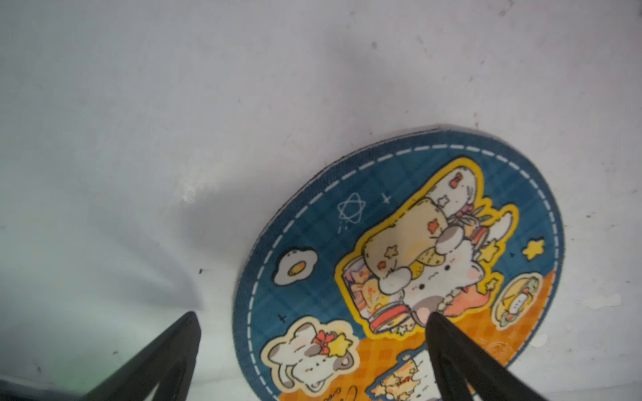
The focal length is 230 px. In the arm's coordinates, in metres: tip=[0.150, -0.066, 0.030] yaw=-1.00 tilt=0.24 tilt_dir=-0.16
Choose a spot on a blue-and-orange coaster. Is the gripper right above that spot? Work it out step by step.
Blue-and-orange coaster: at (399, 243)
Where the gripper would land: (313, 305)
Gap right in the image ≈ 0.039 m
Gap up in the image ≈ 0.028 m
Image right, in the arm's axes = (cos(yaw), sin(yaw)) = (cos(-1.00), sin(-1.00)) = (0.540, -0.841)
Image up, in the arm's axes = (-sin(yaw), cos(yaw)) = (0.841, 0.540)
Move = gap right × image right + gap up × image up = 0.039 × (0.540, -0.841) + 0.028 × (0.841, 0.540) = (0.045, -0.018) m
New position = tip + move = (0.150, -0.066) + (0.045, -0.018) = (0.195, -0.084) m
Length of the move = √(0.045² + (-0.018)²) = 0.048 m
Lined up (within 0.02 m)? 0.048 ≥ 0.02, so no
